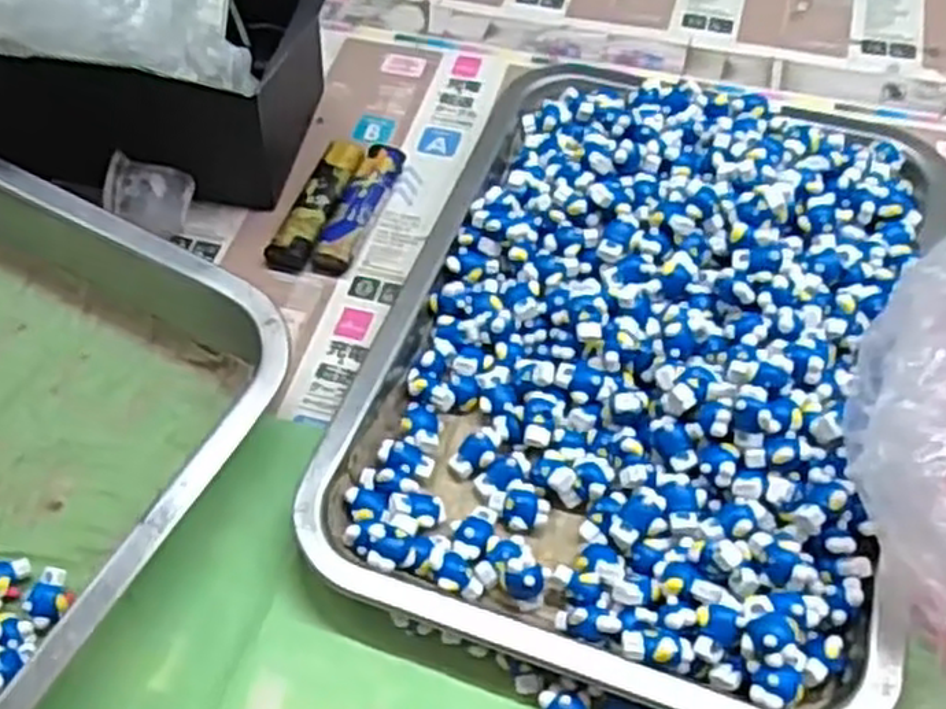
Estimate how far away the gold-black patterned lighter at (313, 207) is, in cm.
46.8
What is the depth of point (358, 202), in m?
0.459
